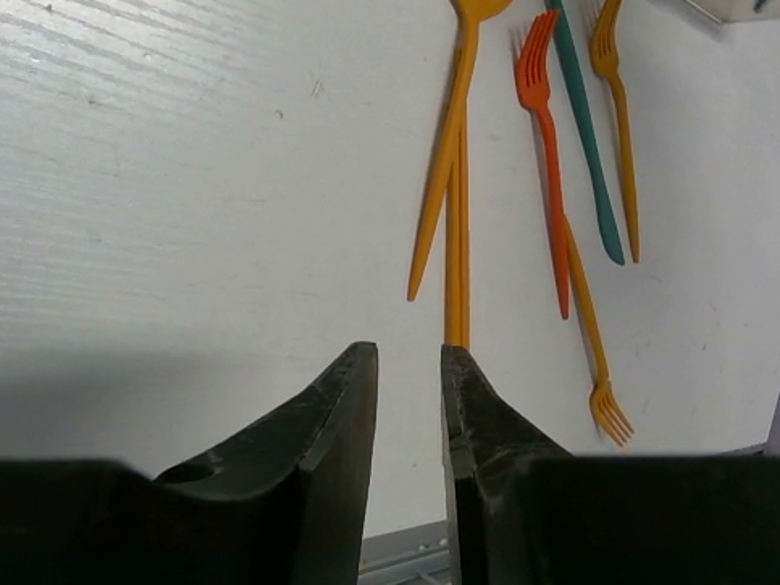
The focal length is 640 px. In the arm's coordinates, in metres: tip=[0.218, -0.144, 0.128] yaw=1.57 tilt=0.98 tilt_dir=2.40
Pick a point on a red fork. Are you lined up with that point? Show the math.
Red fork: pixel (545, 152)
Where the gripper would land if it went straight down: (192, 282)
Error right in the image: about 0.194 m
Error up in the image: about 0.045 m
Image right, in the arm's axes = (cos(yaw), sin(yaw)) = (cos(1.57), sin(1.57)) = (0.001, 1.000)
Image up, in the arm's axes = (-sin(yaw), cos(yaw)) = (-1.000, 0.001)
Move = error right * image right + error up * image up = 0.194 * (0.001, 1.000) + 0.045 * (-1.000, 0.001) = (-0.045, 0.194) m
Target = tip + move = (0.218, -0.144) + (-0.045, 0.194) = (0.173, 0.050) m
Length of the move = sqrt((-0.045)^2 + 0.194^2) = 0.199 m
Lined up (within 0.02 m)? 0.199 >= 0.02, so no
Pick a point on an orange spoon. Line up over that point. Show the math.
Orange spoon: pixel (467, 70)
Where the gripper would land if it went straight down: (192, 282)
Error right in the image: about 0.128 m
Error up in the image: about 0.082 m
Image right, in the arm's axes = (cos(yaw), sin(yaw)) = (cos(1.57), sin(1.57)) = (0.001, 1.000)
Image up, in the arm's axes = (-sin(yaw), cos(yaw)) = (-1.000, 0.001)
Move = error right * image right + error up * image up = 0.128 * (0.001, 1.000) + 0.082 * (-1.000, 0.001) = (-0.082, 0.128) m
Target = tip + move = (0.218, -0.144) + (-0.082, 0.128) = (0.136, -0.016) m
Length of the move = sqrt((-0.082)^2 + 0.128^2) = 0.152 m
Lined up before the move (within 0.02 m)? 0.152 >= 0.02, so no
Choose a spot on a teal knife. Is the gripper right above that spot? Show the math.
Teal knife: pixel (585, 136)
Where the gripper would land if it went straight down: (192, 282)
Error right in the image: about 0.231 m
Error up in the image: about 0.053 m
Image right, in the arm's axes = (cos(yaw), sin(yaw)) = (cos(1.57), sin(1.57)) = (0.001, 1.000)
Image up, in the arm's axes = (-sin(yaw), cos(yaw)) = (-1.000, 0.001)
Move = error right * image right + error up * image up = 0.231 * (0.001, 1.000) + 0.053 * (-1.000, 0.001) = (-0.053, 0.231) m
Target = tip + move = (0.218, -0.144) + (-0.053, 0.231) = (0.165, 0.087) m
Length of the move = sqrt((-0.053)^2 + 0.231^2) = 0.237 m
Lined up (within 0.02 m)? 0.237 >= 0.02, so no
